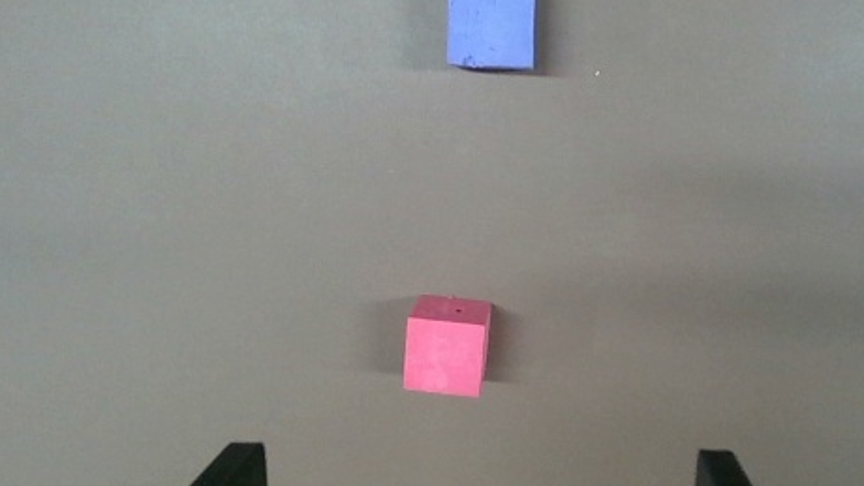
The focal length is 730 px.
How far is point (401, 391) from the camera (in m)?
0.624
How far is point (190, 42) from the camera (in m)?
0.574
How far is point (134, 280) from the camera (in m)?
0.611
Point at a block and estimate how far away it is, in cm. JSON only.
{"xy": [444, 329], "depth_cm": 55.3}
